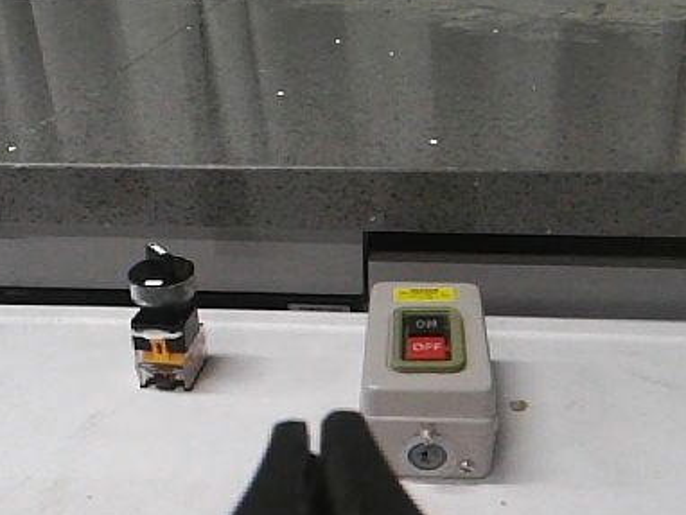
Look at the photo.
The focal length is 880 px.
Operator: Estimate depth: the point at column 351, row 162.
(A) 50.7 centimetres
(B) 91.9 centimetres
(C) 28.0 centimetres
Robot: A
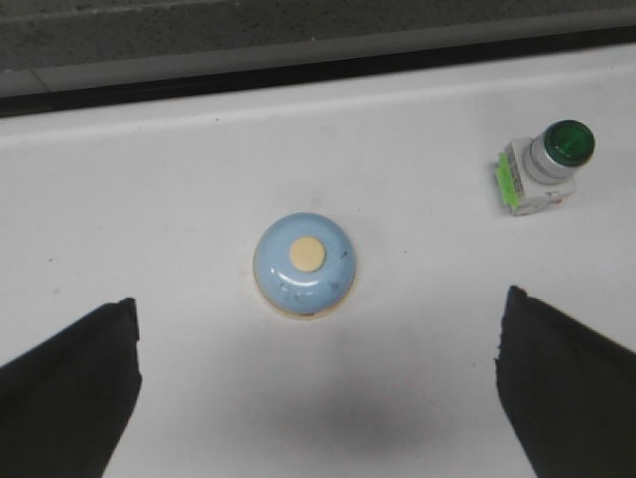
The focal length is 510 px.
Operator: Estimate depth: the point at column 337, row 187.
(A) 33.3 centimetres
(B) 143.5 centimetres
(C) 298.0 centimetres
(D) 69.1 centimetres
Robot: A
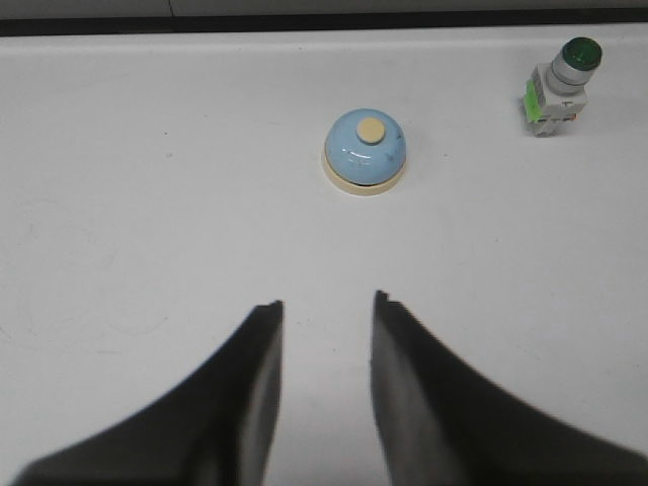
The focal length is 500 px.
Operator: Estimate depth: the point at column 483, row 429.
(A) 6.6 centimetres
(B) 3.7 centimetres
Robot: A
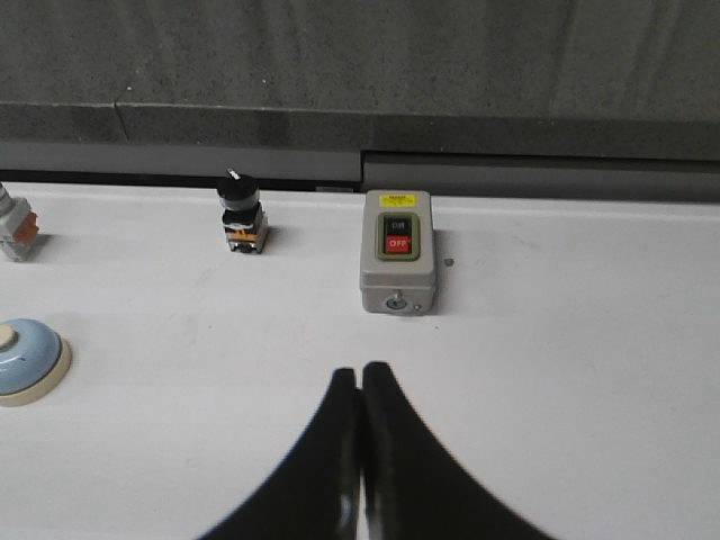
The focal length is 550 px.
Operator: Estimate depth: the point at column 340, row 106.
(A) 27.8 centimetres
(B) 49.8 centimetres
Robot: B
